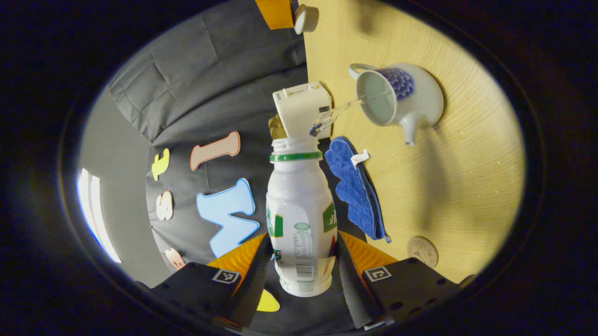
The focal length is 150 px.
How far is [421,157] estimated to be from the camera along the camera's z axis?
0.162m

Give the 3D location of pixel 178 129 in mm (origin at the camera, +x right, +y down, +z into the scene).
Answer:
(-798, -303, 694)

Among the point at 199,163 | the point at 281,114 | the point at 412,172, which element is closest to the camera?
the point at 412,172

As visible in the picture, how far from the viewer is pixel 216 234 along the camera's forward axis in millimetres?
533

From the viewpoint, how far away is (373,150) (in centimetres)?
30.1

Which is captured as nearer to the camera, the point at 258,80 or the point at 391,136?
the point at 391,136

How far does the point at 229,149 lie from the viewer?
24.66 inches

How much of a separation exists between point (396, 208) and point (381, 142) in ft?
0.536

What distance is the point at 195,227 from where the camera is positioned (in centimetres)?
55.0

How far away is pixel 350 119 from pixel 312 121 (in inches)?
5.12

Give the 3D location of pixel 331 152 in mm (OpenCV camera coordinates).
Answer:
(104, -67, 491)

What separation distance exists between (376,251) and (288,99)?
423 mm

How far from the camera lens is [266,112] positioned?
0.654 metres

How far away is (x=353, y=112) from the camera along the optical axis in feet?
1.034

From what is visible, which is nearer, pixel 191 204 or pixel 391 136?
pixel 391 136

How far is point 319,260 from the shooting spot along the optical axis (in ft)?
0.321

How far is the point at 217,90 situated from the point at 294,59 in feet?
1.363
